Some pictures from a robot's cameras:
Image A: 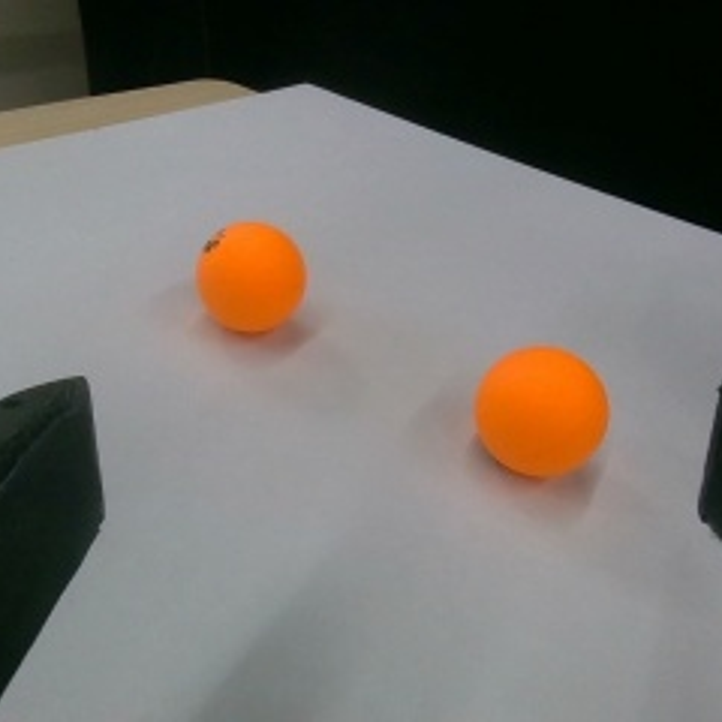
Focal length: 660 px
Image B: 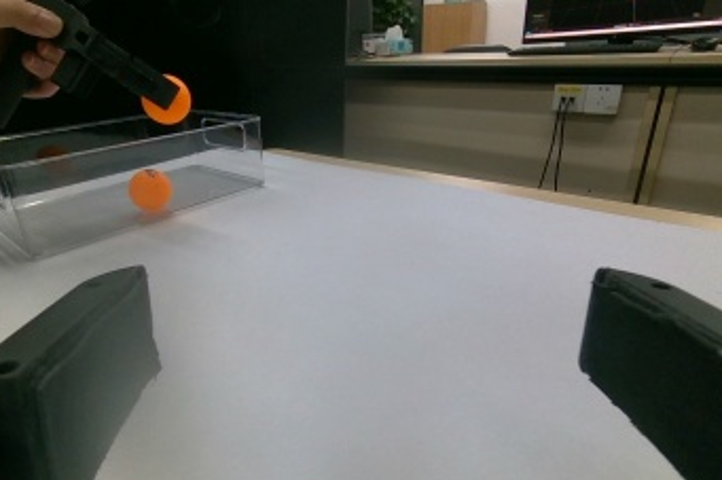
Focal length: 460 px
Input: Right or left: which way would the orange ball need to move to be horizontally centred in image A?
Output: left
